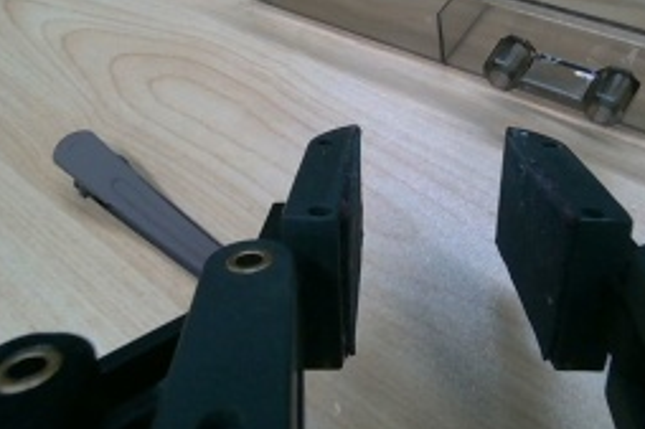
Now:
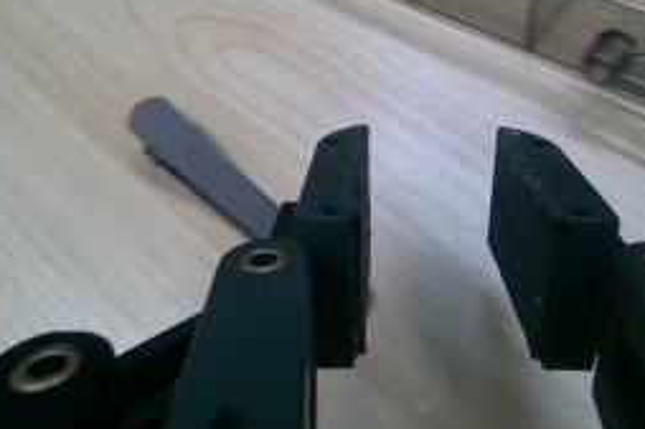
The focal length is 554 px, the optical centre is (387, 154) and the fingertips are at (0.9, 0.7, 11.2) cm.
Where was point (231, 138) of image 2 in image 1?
[160, 166]
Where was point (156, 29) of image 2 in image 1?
[91, 68]
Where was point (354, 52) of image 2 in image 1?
[280, 77]
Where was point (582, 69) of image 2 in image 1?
[486, 76]
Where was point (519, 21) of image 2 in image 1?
[433, 36]
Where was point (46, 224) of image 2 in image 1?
out of view
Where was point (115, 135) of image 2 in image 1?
[47, 172]
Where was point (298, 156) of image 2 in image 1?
[224, 179]
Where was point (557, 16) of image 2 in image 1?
[470, 30]
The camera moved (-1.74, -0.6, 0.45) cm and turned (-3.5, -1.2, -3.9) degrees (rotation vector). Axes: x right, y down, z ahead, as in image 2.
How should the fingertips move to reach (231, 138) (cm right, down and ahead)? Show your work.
In image 1: (160, 166)
Lens distortion: small
Without the rotation = (160, 166) rotated by (3.5, 1.2, 3.9) degrees = (174, 117)
Disparity in x = 174 - 231 = -57 px
Pixels from centre = 174 - 387 = -213 px
Depth = (focal length * move right - pixels from centre * move ahead) / disparity = (554 * (-1.74) - (-213) * 0.45) / (-57) = (-963.96 - (-95.85)) / (-57) = -868.11 / (-57) = 15.2 cm
Right of the camera = (x - centre x) * depth / focal length = (231 - 387) * 15.2 / 554 = -4.3 cm
Down from the camera = (y - centre y) * depth / focal length = (138 - 154) * 15.2 / 554 = -0.4 cm
From the fingertips = (right, down, depth) - fingertips = (-4.3, -0.4, 15.2) - (0.9, 0.7, 11.2) = (-5.2, -1.1, 4.0) cm
Would closing now pinch that exact spot? no
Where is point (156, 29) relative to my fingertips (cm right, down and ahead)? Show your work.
In image 1: (91, 68)
Lens distortion: small
Without the rotation = (91, 68) rotated by (3.5, 1.2, 3.9) degrees = (110, 14)
Disparity in x = 110 - 156 = -46 px
Pixels from centre = 110 - 387 = -277 px
Depth = (focal length * move right - pixels from centre * move ahead) / disparity = (554 * (-1.74) - (-277) * 0.45) / (-46) = (-963.96 - (-124.65)) / (-46) = -839.31 / (-46) = 18.2 cm
Right of the camera = (x - centre x) * depth / focal length = (156 - 387) * 18.2 / 554 = -7.6 cm
Down from the camera = (y - centre y) * depth / focal length = (29 - 154) * 18.2 / 554 = -4.1 cm
From the fingertips = (right, down, depth) - fingertips = (-7.6, -4.1, 18.2) - (0.9, 0.7, 11.2) = (-8.5, -4.8, 7.0) cm
Would closing now pinch that exact spot? no
